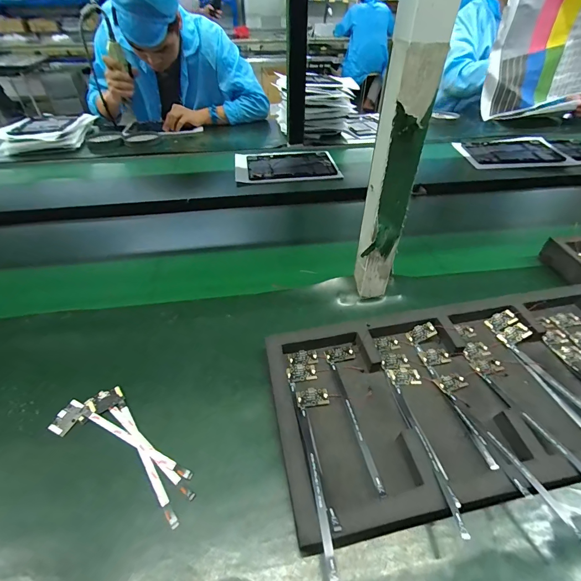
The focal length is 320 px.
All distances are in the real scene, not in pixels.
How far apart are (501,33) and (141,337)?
551 millimetres

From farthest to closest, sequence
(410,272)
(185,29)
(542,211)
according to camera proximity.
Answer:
1. (542,211)
2. (185,29)
3. (410,272)

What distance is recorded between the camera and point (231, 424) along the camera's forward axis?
0.376 m

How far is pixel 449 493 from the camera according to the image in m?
0.287

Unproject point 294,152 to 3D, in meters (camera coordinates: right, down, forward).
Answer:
(0.011, -0.425, 0.995)

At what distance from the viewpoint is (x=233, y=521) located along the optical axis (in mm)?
308

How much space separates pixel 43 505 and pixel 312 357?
317 mm

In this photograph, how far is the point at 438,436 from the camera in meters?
0.351

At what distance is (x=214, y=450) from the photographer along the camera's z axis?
1.160 ft

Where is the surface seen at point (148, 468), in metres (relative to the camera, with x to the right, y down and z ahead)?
(-0.147, 0.184, 0.332)

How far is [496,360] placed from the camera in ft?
1.353

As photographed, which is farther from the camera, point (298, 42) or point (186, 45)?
point (186, 45)

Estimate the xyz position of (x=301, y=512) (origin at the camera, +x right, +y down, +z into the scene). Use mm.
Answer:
(10, 195, 284)

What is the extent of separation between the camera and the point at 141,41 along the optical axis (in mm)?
1050

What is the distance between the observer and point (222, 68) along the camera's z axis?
4.078 feet

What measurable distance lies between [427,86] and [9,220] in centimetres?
78.4

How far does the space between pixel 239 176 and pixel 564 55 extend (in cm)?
67.2

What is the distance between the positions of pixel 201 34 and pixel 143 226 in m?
0.896

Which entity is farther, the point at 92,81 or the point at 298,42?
the point at 92,81

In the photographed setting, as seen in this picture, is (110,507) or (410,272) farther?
(410,272)

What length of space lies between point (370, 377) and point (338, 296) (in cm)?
14.9

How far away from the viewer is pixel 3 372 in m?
0.413

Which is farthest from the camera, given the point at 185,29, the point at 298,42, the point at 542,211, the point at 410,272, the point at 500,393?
the point at 542,211
